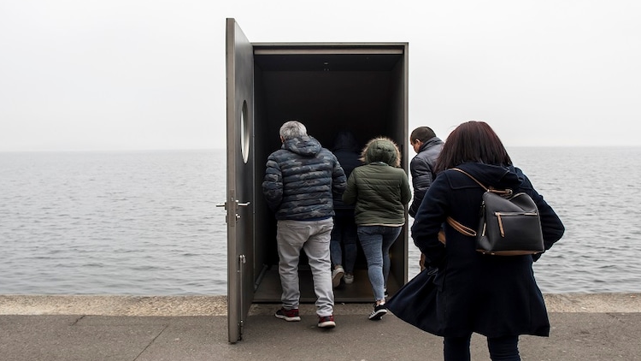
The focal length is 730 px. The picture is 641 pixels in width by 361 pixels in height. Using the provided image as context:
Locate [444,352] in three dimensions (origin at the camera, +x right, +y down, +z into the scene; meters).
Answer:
(0.67, 0.93, 3.89)

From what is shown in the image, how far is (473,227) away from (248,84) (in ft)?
10.3

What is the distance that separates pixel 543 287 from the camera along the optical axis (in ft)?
49.4

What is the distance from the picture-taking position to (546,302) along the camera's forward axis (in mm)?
6471

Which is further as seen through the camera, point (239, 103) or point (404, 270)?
point (404, 270)

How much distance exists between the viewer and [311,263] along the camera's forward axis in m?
5.97

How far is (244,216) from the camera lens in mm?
5769

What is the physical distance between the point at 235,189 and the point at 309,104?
2893 mm

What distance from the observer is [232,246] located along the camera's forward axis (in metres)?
5.21

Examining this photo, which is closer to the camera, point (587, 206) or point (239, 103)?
point (239, 103)

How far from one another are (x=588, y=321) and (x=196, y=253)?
1596cm

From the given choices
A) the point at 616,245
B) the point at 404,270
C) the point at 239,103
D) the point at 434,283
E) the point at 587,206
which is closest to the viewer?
the point at 434,283

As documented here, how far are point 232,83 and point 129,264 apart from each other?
15260mm

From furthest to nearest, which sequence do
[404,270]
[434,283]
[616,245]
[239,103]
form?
[616,245] → [404,270] → [239,103] → [434,283]

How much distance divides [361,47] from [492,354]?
3477mm

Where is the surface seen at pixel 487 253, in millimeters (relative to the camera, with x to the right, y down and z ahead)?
(806, 352, 3484)

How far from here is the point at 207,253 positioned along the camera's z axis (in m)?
20.4

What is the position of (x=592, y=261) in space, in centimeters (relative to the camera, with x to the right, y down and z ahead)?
(742, 220, 1965)

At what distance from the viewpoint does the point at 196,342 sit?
213 inches

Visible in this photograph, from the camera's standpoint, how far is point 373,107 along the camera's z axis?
783 cm

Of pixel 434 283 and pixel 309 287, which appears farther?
pixel 309 287

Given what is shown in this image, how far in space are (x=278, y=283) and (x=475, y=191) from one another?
4.05 metres

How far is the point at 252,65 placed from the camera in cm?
642
